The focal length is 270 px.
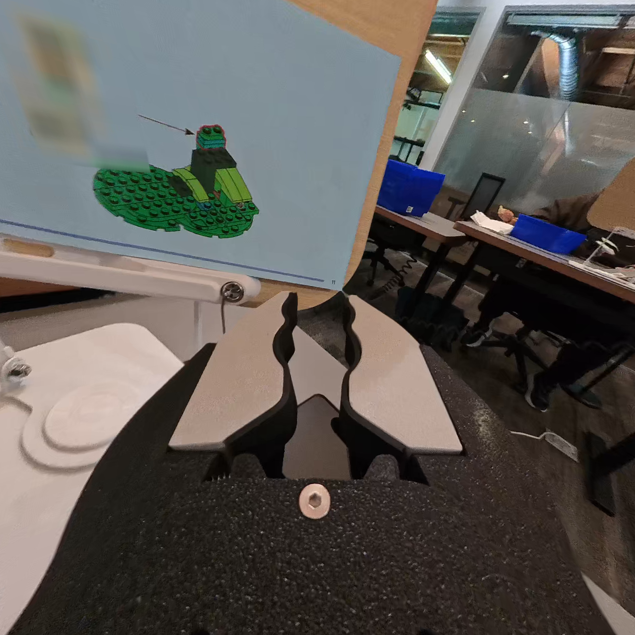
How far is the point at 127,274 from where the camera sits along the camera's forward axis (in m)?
0.122

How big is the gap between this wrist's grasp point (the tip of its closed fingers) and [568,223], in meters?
1.905

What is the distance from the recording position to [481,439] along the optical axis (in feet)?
0.211

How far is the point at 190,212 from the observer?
0.132 metres

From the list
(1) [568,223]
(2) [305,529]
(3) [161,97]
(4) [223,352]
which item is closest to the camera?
(2) [305,529]

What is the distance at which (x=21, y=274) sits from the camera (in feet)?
0.371

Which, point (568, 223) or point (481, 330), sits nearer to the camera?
point (568, 223)

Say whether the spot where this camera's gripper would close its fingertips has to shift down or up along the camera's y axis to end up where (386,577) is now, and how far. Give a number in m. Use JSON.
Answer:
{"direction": "down", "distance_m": 0.050}

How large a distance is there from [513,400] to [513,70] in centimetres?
314.5

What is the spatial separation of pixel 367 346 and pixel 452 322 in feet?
5.801

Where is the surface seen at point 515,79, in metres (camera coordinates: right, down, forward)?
(1.929, -2.323, 2.601)

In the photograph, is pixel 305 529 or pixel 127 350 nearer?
pixel 305 529

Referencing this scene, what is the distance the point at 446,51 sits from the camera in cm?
292.6

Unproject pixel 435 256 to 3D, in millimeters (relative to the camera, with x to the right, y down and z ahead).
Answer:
(721, -372, 1625)

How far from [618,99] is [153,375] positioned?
12.722ft

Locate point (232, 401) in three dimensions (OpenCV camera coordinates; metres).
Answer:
(-0.023, 0.023, 0.072)

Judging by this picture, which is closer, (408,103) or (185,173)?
(185,173)

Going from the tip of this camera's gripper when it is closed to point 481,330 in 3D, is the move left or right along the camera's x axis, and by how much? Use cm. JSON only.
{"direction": "right", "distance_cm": 112.2}

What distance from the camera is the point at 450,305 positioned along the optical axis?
1644 millimetres

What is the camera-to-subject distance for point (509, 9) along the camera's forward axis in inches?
95.99

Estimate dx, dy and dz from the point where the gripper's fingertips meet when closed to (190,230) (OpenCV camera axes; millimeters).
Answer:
(-64, -34, -9)

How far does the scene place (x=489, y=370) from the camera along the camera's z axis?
1.844 metres

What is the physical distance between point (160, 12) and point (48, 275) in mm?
118

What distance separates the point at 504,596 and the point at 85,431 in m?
0.272

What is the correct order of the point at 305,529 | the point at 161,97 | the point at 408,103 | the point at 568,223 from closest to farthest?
the point at 305,529, the point at 161,97, the point at 568,223, the point at 408,103

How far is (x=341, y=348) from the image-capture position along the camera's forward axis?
1.588m

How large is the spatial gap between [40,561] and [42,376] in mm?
149
